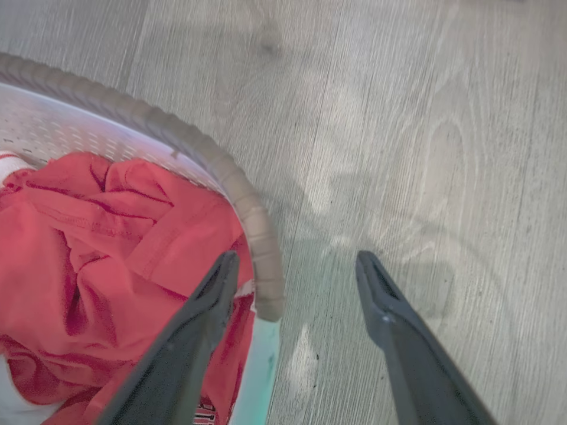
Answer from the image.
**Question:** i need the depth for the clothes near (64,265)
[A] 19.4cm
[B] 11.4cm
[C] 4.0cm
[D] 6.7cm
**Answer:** A

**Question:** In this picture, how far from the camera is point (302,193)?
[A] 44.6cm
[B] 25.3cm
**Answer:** B

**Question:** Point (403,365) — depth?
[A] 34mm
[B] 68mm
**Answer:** B

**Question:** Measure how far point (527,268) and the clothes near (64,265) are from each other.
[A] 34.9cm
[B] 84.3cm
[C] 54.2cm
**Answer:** A

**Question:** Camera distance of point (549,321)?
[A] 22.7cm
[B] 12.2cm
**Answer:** A

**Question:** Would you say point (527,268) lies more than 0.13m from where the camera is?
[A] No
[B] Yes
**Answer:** B

